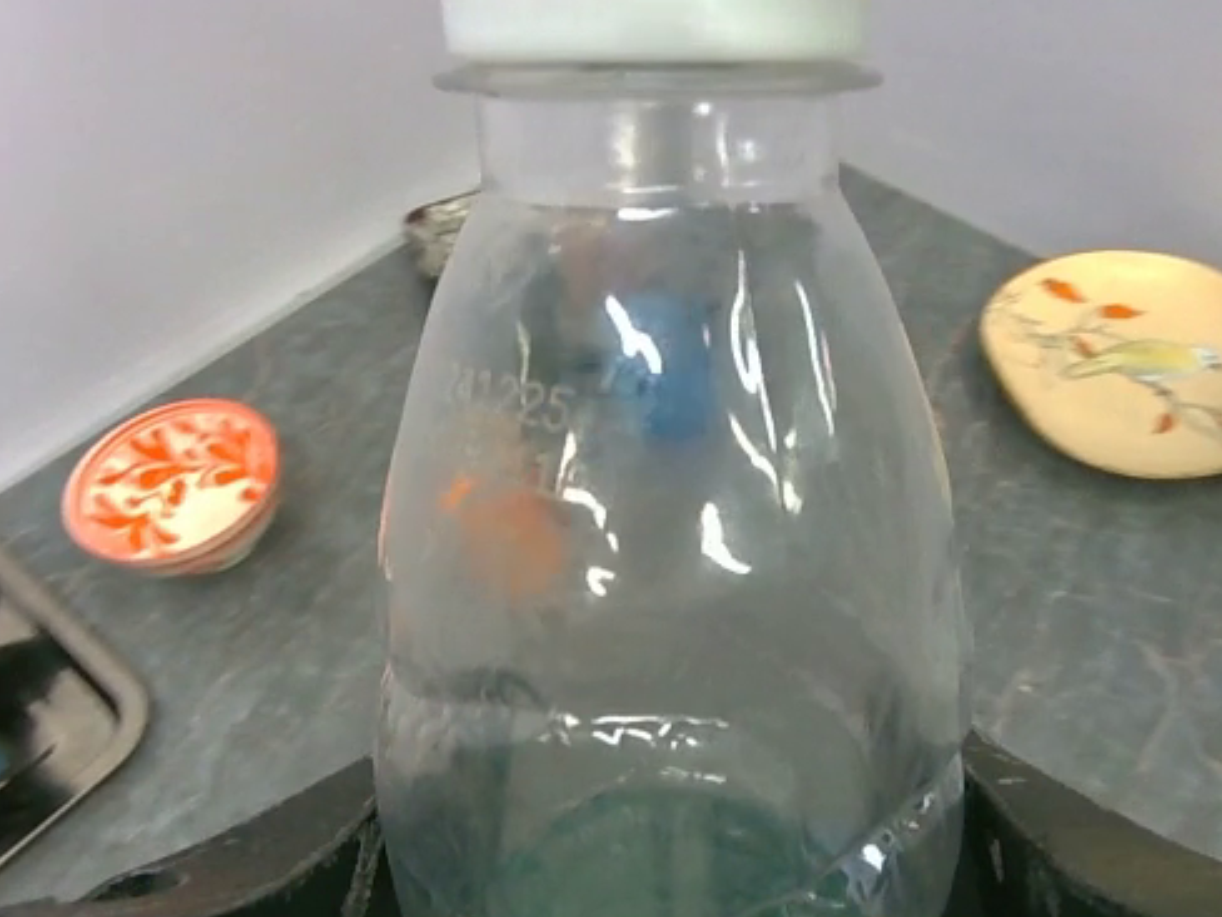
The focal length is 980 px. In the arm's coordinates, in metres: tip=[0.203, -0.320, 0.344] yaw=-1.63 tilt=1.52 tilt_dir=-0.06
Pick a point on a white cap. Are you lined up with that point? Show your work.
White cap: pixel (504, 16)
Where the gripper would land if it went straight down: (695, 700)
Gap right in the picture ~ -0.010 m
Gap up in the picture ~ -0.001 m
Picture right, in the arm's axes = (cos(yaw), sin(yaw)) = (cos(-1.63), sin(-1.63)) = (-0.059, -0.998)
Picture up, in the arm's axes = (-sin(yaw), cos(yaw)) = (0.998, -0.059)
Move = gap right * picture right + gap up * picture up = -0.010 * (-0.059, -0.998) + (-0.001) * (0.998, -0.059) = (0.000, 0.010) m
Target = tip + move = (0.203, -0.320) + (0.000, 0.010) = (0.203, -0.310) m
Length of the move = sqrt(0.000**2 + 0.010**2) = 0.010 m
Lined up (within 0.02 m)? 0.010 < 0.02, so yes
